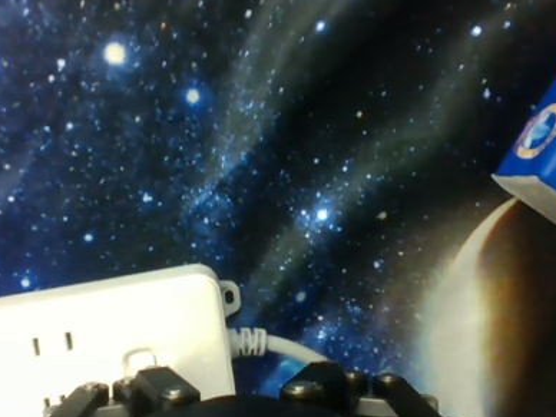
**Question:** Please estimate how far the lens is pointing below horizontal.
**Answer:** 78 degrees

